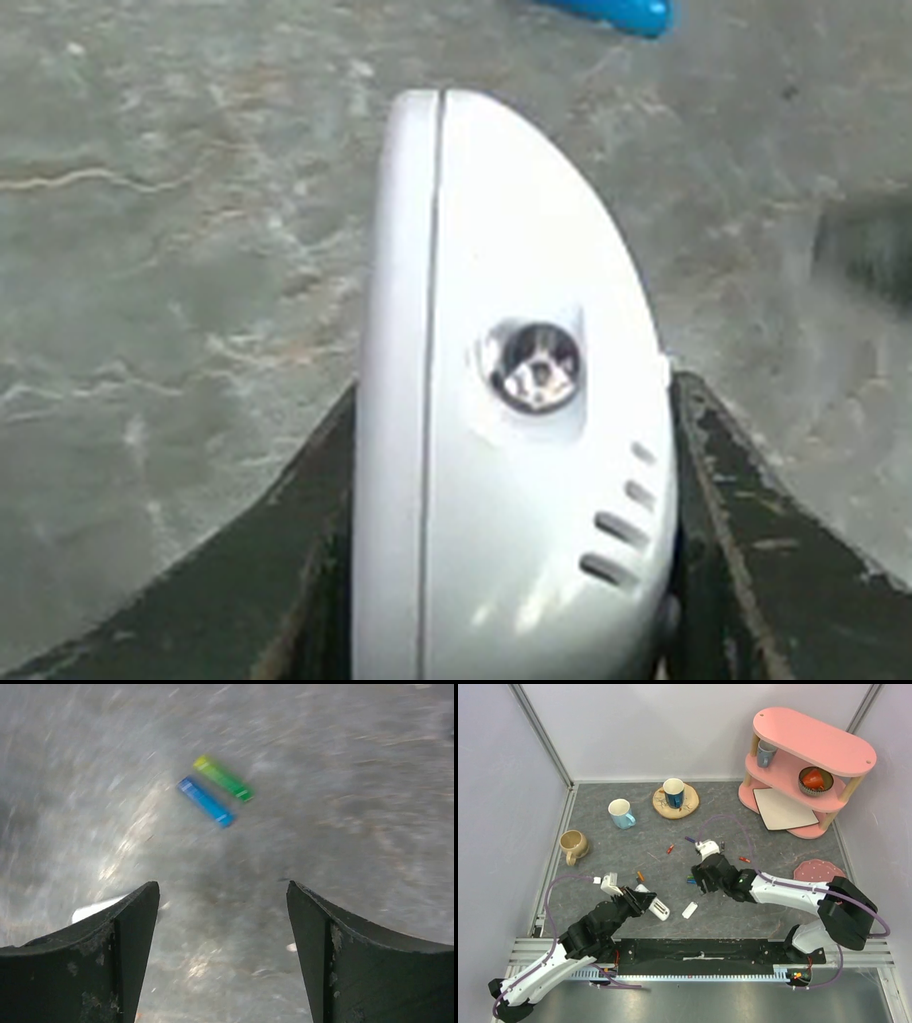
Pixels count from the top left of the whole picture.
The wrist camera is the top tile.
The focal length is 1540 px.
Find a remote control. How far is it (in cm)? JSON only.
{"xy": [475, 256], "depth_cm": 9.1}
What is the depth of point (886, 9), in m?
0.420
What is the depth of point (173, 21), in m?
0.249
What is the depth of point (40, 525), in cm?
21.7
